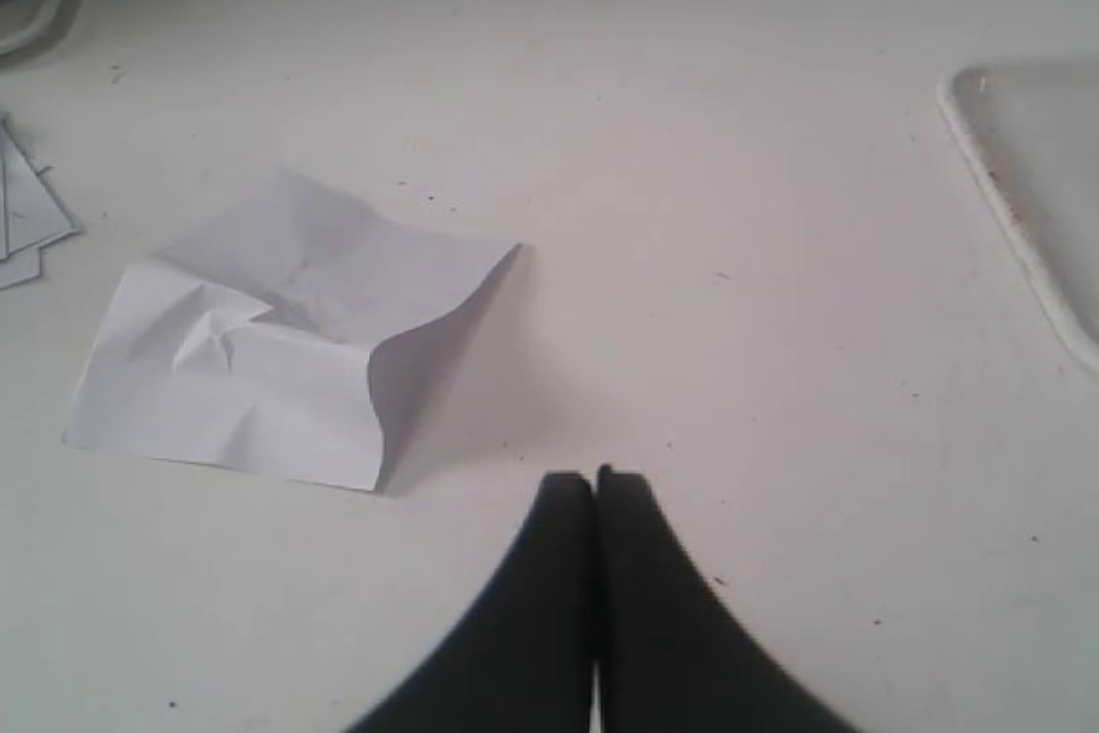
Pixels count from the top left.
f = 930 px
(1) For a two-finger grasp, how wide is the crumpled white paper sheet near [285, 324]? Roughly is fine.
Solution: approximately 0.11 meters
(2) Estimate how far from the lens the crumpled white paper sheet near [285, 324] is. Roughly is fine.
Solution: approximately 0.29 meters
